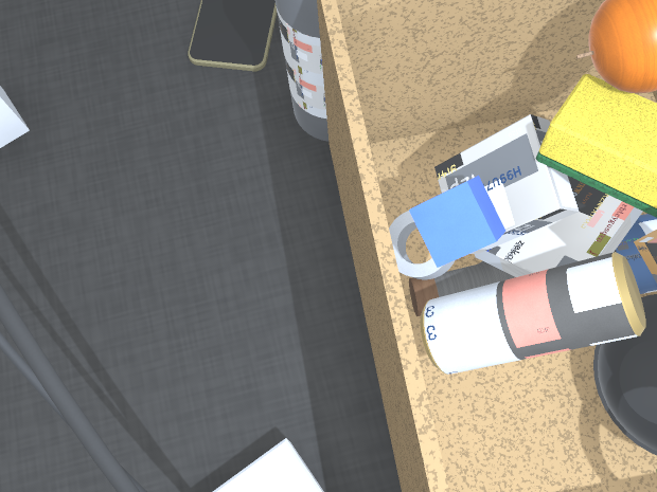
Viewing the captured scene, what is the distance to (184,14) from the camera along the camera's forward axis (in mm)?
688

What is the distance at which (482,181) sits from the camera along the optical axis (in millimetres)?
495

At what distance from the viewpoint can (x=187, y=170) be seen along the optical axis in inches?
24.81

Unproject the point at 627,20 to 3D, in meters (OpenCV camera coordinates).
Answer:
(0.174, -0.131, 0.414)

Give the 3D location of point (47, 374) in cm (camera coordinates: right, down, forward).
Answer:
(-10.3, 4.7, 26.0)

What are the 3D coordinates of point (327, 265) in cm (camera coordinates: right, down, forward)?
(-0.1, 1.6, 59.5)

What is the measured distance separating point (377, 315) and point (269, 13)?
0.364m

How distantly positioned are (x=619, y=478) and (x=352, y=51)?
1.206 feet

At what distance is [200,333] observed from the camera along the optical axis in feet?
1.900

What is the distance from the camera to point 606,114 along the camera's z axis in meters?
0.443

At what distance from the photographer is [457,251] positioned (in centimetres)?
45.2

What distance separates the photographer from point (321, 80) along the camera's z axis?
54.4 centimetres

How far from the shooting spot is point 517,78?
22.50 inches

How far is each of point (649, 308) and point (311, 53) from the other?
31.9 centimetres

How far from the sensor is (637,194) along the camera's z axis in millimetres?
435
